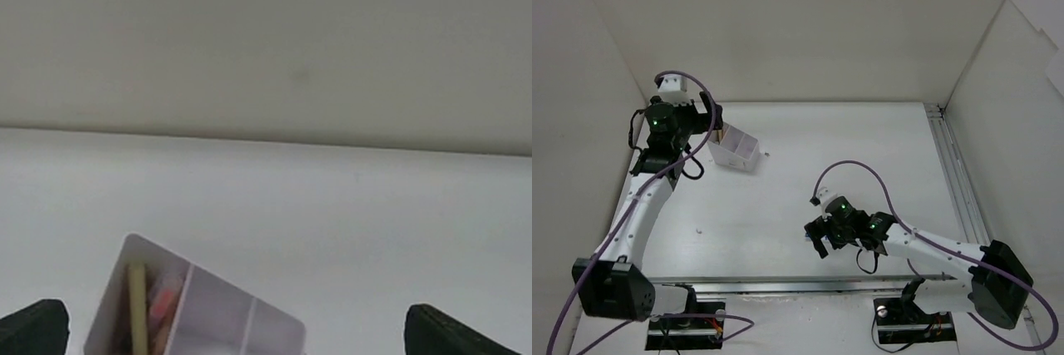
> How much space is there between your fingertips and the yellow pen at (137, 312)?
26.1 cm
